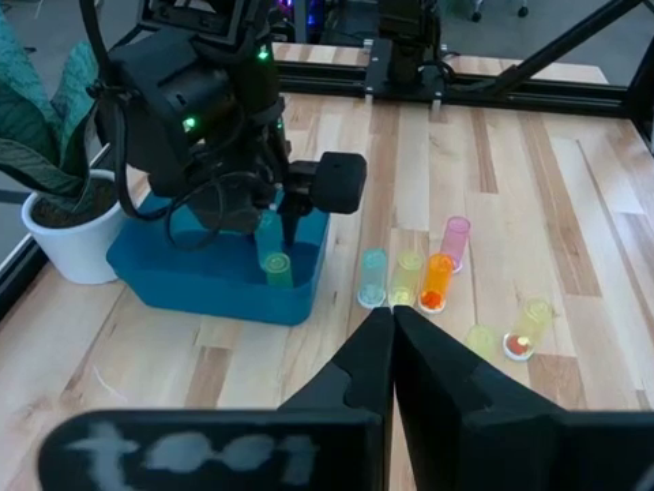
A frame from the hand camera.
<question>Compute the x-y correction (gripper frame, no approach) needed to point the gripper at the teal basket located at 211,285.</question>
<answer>Left by 13.4 centimeters / down by 10.2 centimeters.</answer>
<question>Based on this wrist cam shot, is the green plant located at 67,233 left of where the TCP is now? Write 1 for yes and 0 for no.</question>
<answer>1</answer>
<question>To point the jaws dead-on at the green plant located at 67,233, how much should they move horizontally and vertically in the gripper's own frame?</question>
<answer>Left by 27.1 centimeters / down by 6.6 centimeters.</answer>
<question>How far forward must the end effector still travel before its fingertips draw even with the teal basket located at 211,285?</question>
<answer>~24.6 centimeters.</answer>
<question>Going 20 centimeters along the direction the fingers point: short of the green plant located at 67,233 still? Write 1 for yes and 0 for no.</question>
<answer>1</answer>
